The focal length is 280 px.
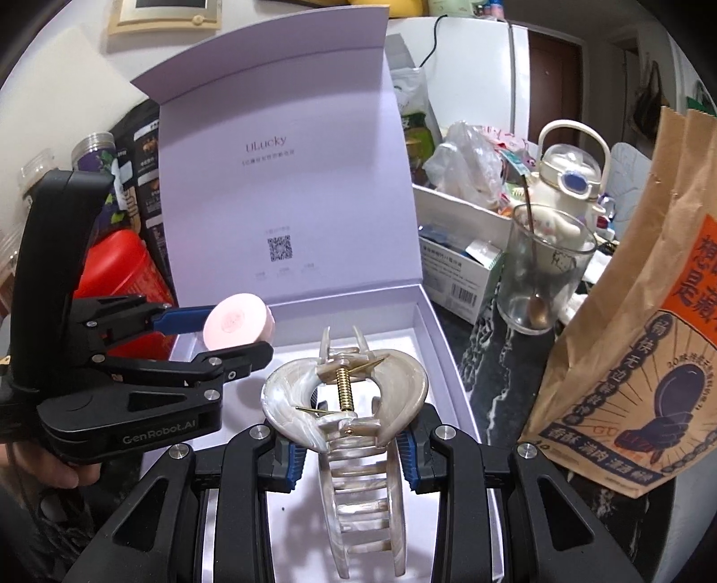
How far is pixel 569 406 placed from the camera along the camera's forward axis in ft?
0.383

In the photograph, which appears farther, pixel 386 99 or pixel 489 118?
pixel 489 118

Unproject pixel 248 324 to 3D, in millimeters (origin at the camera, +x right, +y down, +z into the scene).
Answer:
(-67, 12, 167)

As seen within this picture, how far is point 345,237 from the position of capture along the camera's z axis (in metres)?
0.212

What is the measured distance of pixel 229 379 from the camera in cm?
13.3

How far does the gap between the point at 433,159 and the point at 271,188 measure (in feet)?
0.589

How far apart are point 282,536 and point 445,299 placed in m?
0.257

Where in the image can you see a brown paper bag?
(637, 314)

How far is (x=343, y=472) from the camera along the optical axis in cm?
9.3

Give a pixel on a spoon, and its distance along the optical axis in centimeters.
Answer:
[538,310], 22.0 centimeters

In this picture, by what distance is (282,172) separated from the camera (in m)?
0.196

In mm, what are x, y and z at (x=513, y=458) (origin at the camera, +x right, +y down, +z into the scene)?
(47, 45, 62)

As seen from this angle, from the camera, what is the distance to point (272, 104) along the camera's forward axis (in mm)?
179

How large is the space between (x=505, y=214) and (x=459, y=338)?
156 mm

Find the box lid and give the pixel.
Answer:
(287, 157)

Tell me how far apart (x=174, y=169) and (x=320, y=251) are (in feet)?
0.529

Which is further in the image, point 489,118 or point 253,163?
point 489,118

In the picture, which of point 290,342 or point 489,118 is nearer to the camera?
point 290,342

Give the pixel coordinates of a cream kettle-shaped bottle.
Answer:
(574,180)

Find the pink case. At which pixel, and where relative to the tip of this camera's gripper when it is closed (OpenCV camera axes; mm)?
[238, 321], offset (-77, -26, 41)

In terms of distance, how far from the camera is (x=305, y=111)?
0.598 ft

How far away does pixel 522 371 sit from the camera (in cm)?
21.4
